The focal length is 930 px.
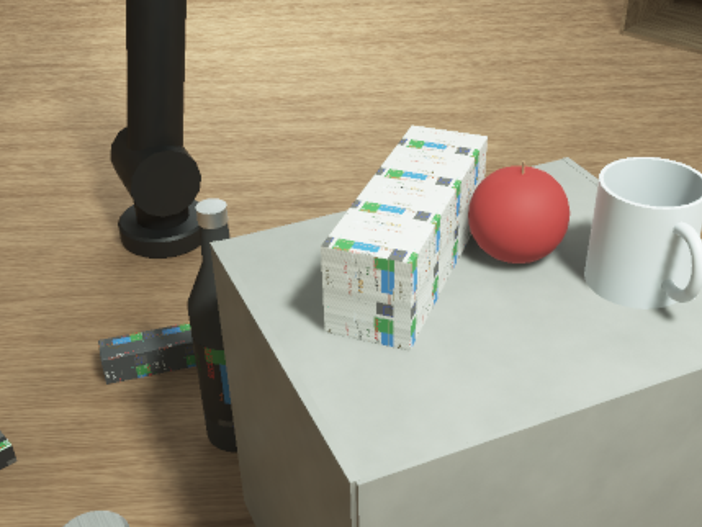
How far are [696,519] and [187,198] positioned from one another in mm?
855

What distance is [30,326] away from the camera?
1.264 m

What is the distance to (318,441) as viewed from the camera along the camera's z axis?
626 mm

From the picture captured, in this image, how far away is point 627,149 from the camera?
5.434ft

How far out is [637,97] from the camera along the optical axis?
6.032 feet

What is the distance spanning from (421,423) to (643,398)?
162 mm

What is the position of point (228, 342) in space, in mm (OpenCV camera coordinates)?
(-112, 73, 850)

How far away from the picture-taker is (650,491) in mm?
719

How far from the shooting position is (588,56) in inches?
79.44

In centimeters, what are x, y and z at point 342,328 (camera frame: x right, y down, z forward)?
(-0.6, 4.8, 69.5)

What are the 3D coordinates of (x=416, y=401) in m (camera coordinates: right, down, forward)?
(0.045, 0.095, 0.638)

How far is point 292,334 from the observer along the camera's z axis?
2.308 ft

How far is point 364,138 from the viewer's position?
171.6 centimetres

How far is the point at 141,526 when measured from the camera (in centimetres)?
96.9
